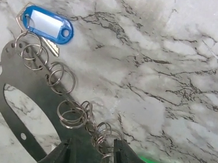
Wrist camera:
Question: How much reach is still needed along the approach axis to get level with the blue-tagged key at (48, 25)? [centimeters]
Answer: 10.6 cm or so.

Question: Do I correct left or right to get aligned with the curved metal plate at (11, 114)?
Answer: Left for the curved metal plate at (11, 114).

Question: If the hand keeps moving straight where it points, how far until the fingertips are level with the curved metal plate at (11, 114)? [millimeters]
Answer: Estimated 75 mm.

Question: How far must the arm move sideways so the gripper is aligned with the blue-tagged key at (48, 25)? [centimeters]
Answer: Something like 4.1 cm left.

